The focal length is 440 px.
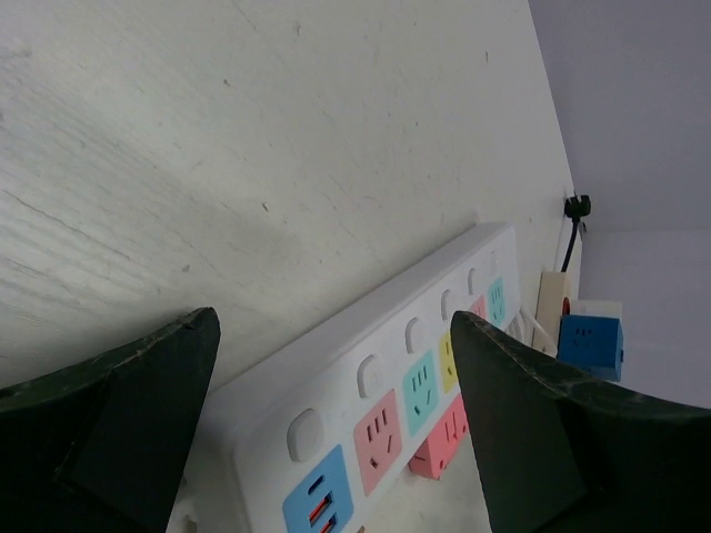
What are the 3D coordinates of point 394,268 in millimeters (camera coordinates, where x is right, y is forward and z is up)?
(28, 259, 2)

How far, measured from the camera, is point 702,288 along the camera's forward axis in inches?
30.43

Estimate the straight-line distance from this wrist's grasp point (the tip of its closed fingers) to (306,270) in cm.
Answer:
5.0

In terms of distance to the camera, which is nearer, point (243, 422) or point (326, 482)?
point (243, 422)

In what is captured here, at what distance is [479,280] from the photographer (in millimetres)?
286

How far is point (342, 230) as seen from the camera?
0.711ft

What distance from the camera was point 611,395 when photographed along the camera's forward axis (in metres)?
0.07

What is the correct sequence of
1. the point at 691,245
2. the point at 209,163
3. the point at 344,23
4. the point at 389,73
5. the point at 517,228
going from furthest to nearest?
the point at 691,245, the point at 517,228, the point at 389,73, the point at 344,23, the point at 209,163

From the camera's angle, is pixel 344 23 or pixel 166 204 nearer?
pixel 166 204

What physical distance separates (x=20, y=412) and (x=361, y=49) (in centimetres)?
22.2

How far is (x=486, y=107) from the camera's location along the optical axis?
1.264 feet

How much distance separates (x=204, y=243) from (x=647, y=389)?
848 mm

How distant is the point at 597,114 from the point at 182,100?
691 millimetres

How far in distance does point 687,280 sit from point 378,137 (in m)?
0.82

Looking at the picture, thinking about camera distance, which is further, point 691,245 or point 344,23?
point 691,245

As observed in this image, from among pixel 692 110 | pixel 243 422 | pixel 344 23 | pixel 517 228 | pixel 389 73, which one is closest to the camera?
pixel 243 422

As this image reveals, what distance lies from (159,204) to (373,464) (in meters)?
0.14

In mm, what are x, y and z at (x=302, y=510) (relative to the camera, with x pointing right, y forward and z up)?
(-15, 147, -81)

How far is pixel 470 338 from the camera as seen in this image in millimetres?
127

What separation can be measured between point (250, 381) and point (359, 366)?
1.77 inches

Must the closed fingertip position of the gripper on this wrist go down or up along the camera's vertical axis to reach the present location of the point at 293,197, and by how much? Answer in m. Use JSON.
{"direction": "up", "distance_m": 0.048}

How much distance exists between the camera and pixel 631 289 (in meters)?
0.83

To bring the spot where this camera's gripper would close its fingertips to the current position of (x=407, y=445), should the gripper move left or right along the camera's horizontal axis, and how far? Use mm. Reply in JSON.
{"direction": "right", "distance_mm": 34}

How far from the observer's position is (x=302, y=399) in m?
0.15

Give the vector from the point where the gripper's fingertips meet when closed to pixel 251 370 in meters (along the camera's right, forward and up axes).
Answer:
(-0.030, 0.014, -0.021)

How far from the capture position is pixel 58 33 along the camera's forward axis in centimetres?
11.5

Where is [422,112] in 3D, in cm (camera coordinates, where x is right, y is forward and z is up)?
(4.9, 28.5, 10.4)
